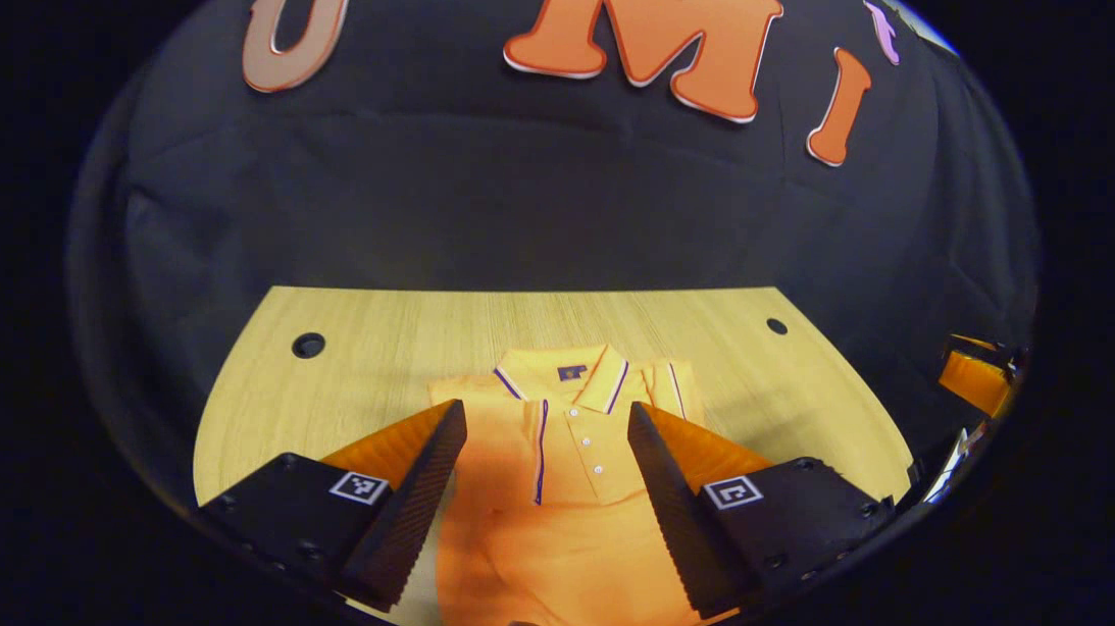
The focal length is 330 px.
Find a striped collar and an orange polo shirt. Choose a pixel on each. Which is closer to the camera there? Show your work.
Striped collar: pixel (572, 374), depth ≈ 37.3 cm
Orange polo shirt: pixel (531, 500), depth ≈ 24.1 cm
Depths: 24.1 < 37.3
Closer: orange polo shirt
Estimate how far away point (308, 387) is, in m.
0.31
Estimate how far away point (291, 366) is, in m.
0.32
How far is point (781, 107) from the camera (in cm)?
34.1
